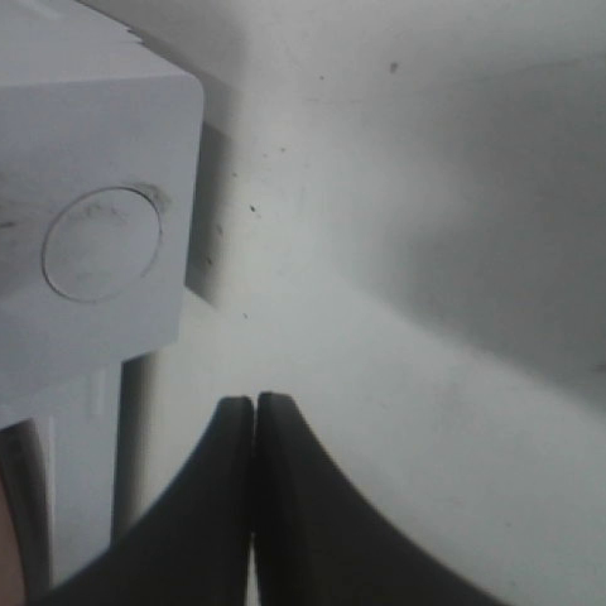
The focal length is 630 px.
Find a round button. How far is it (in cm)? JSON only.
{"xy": [101, 245], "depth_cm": 17.1}
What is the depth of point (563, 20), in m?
0.113
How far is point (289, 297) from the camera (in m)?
0.189
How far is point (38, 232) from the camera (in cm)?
15.6
